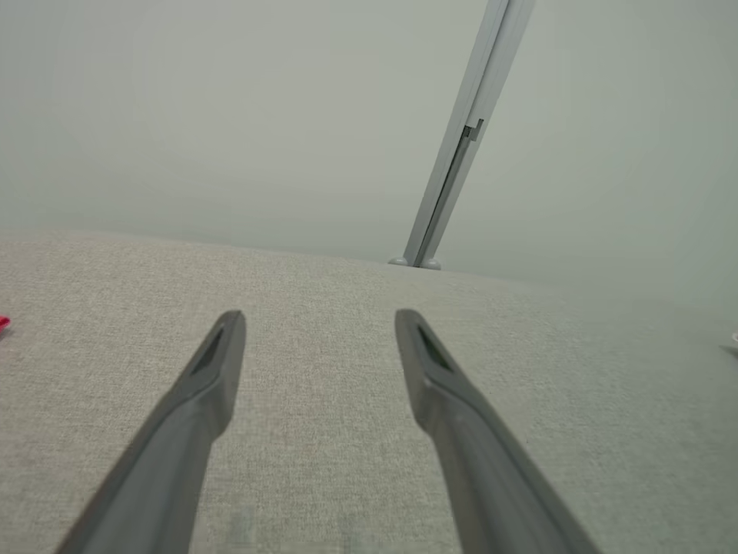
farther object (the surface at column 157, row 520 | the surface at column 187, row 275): The surface at column 187, row 275
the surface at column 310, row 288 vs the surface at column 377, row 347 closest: The surface at column 377, row 347
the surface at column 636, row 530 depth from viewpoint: 19.6 cm
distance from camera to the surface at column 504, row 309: 37.9 cm
